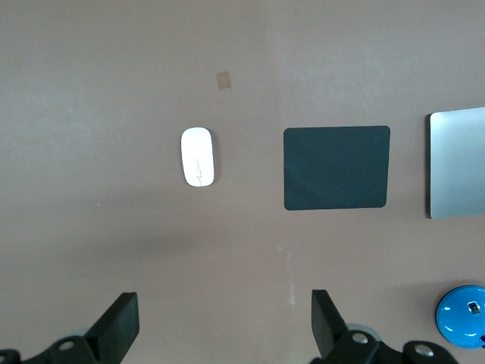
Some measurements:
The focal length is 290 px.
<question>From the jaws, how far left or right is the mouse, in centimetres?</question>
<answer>8.0 centimeters left, roughly.</answer>
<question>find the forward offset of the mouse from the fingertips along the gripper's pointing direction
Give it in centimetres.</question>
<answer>Looks like 41.1 centimeters.</answer>
